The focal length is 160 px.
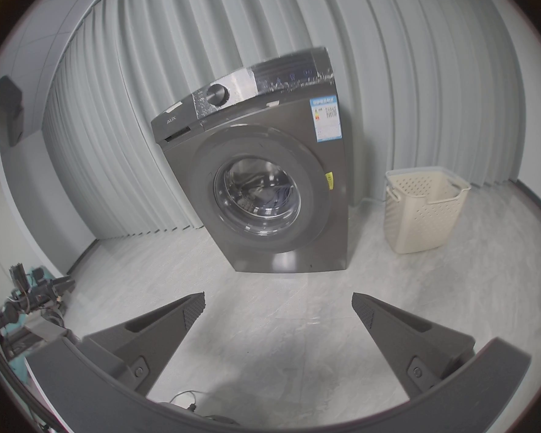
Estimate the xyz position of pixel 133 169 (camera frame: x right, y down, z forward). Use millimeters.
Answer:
(-1260, -429, 1145)

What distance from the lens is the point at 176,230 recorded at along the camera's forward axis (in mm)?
1581

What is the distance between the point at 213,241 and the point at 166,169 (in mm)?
695

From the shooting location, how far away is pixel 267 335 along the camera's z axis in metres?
0.557

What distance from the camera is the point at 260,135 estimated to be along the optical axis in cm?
40.8

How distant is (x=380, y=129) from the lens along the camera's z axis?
2.448 ft

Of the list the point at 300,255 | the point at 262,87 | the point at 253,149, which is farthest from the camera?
the point at 300,255

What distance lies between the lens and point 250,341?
0.553m

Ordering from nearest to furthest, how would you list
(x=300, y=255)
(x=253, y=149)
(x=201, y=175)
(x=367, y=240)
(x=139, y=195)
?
1. (x=253, y=149)
2. (x=201, y=175)
3. (x=300, y=255)
4. (x=367, y=240)
5. (x=139, y=195)

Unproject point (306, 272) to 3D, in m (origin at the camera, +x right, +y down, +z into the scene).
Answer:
(0.181, 0.283, 0.757)

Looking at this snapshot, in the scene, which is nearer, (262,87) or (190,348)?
(262,87)

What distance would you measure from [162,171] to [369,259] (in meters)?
1.525

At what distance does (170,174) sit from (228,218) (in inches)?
35.33

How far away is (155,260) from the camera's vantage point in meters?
1.232

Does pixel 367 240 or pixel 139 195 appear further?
pixel 139 195

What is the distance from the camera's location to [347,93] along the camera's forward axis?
646mm

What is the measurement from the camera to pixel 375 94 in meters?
0.642

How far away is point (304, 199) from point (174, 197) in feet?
3.951

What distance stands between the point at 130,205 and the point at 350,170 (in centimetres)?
216.1

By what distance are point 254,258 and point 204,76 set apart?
108.1 centimetres

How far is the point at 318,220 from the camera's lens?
1.771ft

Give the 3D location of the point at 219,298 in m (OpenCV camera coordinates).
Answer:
(-0.272, 0.438, 0.769)

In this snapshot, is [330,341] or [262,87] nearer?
[262,87]
